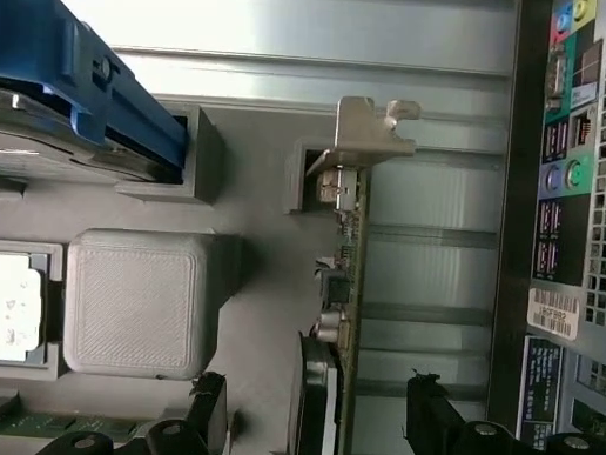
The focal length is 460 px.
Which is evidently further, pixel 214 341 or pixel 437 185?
pixel 437 185

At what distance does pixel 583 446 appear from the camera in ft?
0.307

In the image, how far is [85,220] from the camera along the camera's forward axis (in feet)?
0.738

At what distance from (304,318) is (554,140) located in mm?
141

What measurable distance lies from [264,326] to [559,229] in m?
0.141

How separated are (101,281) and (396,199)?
17.3 centimetres

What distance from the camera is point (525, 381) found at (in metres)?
0.219

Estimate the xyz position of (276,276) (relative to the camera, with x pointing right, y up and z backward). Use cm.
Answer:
(-1.3, -2.5, -22.9)

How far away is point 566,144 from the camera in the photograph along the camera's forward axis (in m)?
0.201

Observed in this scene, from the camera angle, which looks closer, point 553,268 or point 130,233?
point 130,233

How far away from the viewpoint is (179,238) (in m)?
0.090

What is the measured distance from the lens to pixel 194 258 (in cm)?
8.8

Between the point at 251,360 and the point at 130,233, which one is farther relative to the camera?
the point at 251,360

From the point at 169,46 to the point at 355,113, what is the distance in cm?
16.1

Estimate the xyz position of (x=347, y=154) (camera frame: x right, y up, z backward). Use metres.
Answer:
(0.011, 0.018, -0.118)

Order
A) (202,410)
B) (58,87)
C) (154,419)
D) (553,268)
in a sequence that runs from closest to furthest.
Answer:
(58,87) → (202,410) → (553,268) → (154,419)

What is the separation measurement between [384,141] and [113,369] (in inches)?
3.02

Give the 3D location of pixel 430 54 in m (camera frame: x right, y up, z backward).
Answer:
(0.063, 0.086, -0.235)

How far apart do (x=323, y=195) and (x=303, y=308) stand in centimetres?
7.4

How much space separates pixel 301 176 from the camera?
18.9 cm

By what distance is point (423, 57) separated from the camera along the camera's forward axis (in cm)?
23.5

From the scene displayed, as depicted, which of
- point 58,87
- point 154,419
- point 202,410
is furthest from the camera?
point 154,419

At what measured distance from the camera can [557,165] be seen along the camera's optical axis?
20.6cm
